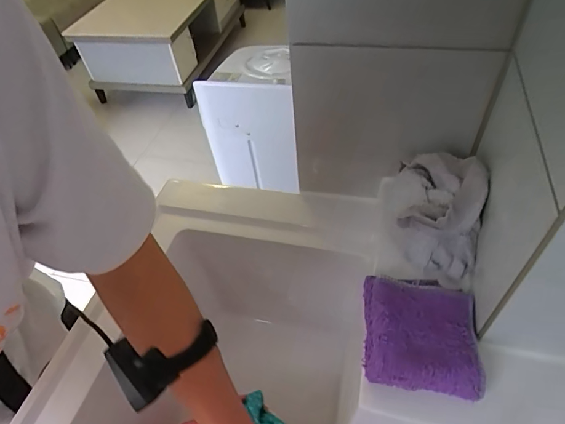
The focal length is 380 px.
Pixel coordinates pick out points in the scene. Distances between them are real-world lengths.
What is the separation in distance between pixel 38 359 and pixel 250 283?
30.2 centimetres

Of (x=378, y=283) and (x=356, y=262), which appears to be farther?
(x=356, y=262)

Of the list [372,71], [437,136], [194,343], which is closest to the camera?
[194,343]

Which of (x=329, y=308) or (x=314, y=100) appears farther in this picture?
(x=329, y=308)

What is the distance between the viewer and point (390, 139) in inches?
22.62

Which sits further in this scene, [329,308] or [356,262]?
[329,308]

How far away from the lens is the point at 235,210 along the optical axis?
1.869 feet

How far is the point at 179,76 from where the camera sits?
201.5cm

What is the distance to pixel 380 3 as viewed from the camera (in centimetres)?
52.9

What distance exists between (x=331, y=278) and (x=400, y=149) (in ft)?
0.736

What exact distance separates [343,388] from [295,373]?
0.089 metres

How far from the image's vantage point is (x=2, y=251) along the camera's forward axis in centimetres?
23.3

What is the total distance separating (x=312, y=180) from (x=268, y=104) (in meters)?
0.215

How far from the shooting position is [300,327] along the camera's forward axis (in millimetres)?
659

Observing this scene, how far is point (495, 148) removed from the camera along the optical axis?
447 mm

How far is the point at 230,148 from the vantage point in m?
0.950

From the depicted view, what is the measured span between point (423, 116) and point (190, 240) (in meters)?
0.375

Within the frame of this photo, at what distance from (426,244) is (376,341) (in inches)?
4.79

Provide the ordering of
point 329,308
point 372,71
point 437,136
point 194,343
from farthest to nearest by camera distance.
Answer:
point 329,308 > point 437,136 > point 372,71 > point 194,343

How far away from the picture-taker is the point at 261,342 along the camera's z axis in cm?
69.6

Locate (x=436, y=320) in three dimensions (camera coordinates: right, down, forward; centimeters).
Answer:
(14.3, 10.1, 35.4)

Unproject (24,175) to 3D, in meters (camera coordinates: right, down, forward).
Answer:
(-0.148, -0.021, 0.220)

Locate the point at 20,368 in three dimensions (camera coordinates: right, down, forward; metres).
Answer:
(-0.319, 0.190, 0.465)
